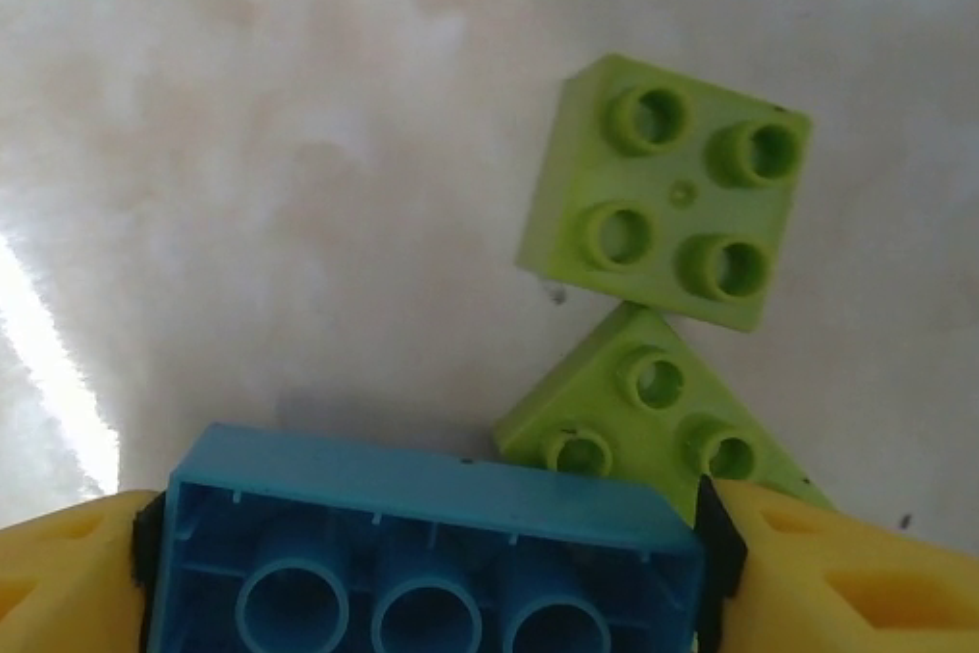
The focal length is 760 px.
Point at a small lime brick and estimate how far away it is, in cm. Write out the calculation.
Position in the image: (669, 174)
Endpoints: (547, 157), (784, 222)
Size in pixels = sqrt((784 - 547)^2 + (222 - 157)^2) = 246 px
Actual size ≈ 3.5 cm
Distance from the camera = focal length * actual size / size in pixels = 760 * 3.5 / 246 = 10.8 cm
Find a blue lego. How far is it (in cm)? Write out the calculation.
Position in the image: (332, 569)
Endpoints: (161, 557), (693, 621)
Size in pixels = sqrt((693 - 161)^2 + (621 - 557)^2) = 536 px
Actual size ≈ 6.0 cm
Distance from the camera = focal length * actual size / size in pixels = 760 * 6.0 / 536 = 8.5 cm
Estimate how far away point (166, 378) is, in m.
0.116
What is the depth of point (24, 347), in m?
0.114
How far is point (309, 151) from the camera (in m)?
0.117
